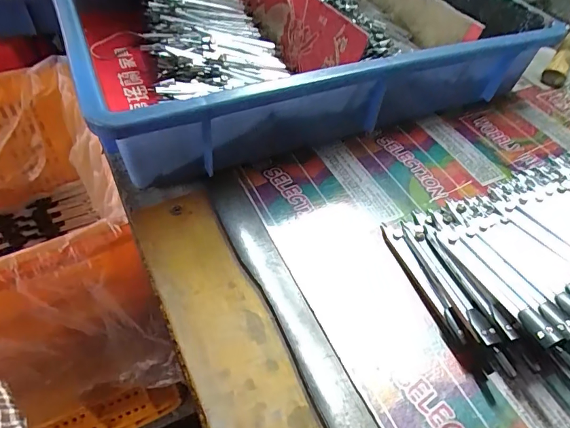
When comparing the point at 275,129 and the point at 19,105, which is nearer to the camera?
the point at 275,129

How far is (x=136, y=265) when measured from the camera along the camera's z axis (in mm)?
498

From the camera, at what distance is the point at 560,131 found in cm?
39.8

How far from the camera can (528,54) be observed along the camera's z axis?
0.377 metres

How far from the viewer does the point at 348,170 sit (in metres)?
0.341

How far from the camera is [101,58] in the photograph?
40.4 cm

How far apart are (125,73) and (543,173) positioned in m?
0.396

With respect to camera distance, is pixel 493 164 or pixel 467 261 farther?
pixel 493 164

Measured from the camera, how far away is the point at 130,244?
468 millimetres

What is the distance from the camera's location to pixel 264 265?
0.886 ft

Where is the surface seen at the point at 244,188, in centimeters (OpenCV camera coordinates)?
(-3.1, -2.0, 31.9)

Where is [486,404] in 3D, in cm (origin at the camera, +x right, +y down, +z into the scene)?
(11.2, 10.6, 23.2)

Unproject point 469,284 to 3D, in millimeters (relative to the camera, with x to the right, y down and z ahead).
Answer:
(119, 45, 265)

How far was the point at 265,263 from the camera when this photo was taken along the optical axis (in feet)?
0.891

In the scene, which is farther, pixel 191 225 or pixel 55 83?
pixel 55 83

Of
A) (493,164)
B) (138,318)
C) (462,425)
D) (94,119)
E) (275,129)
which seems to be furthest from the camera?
(138,318)

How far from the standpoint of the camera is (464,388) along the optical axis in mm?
236

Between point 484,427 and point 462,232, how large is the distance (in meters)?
0.120

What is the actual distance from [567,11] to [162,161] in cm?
59.3

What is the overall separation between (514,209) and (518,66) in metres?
0.175

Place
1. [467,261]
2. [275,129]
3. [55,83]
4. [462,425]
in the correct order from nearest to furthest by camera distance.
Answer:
[462,425] → [467,261] → [275,129] → [55,83]

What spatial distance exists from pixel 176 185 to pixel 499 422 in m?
0.259

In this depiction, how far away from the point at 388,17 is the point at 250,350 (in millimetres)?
354
